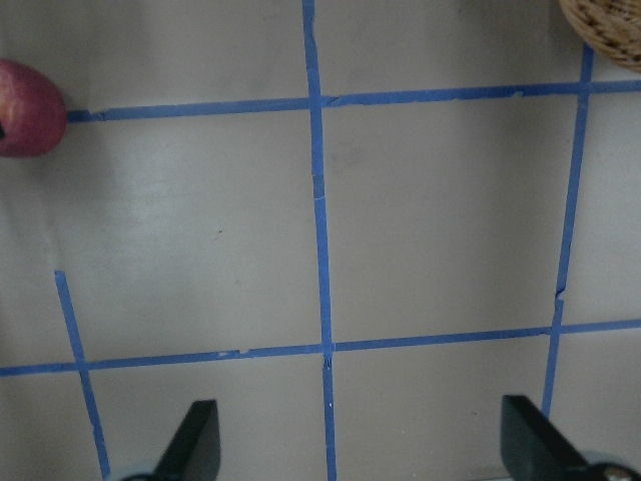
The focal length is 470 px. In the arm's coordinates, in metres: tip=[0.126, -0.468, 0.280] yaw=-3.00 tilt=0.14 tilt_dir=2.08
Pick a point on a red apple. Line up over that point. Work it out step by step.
Red apple: at (32, 104)
Where the gripper would land: (320, 231)
Error right in the picture ≈ -0.207 m
Error up in the picture ≈ 0.115 m
Picture right, in the arm's axes = (cos(yaw), sin(yaw)) = (cos(-3.00), sin(-3.00)) = (-0.990, -0.141)
Picture up, in the arm's axes = (-sin(yaw), cos(yaw)) = (0.141, -0.990)
Move = error right · picture right + error up · picture up = -0.207 · (-0.990, -0.141) + 0.115 · (0.141, -0.990) = (0.221, -0.085) m
Target = tip + move = (0.126, -0.468) + (0.221, -0.085) = (0.347, -0.553) m
Distance to move = √(0.221² + (-0.085)²) = 0.237 m
Lined up before moving (within 0.02 m)? 0.237 ≥ 0.02, so no
